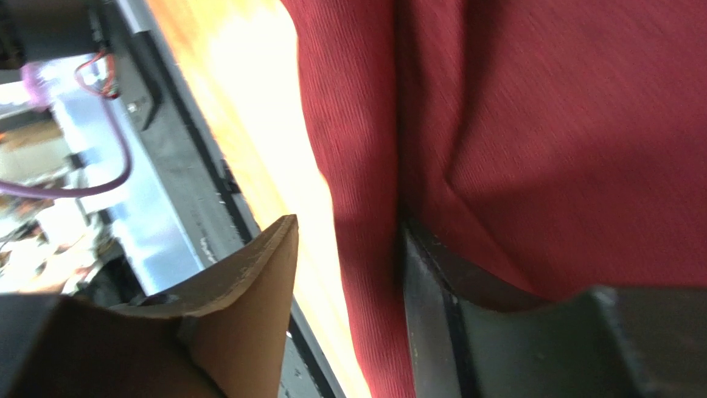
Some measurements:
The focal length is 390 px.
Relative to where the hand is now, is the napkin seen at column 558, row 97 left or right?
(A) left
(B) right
(B)
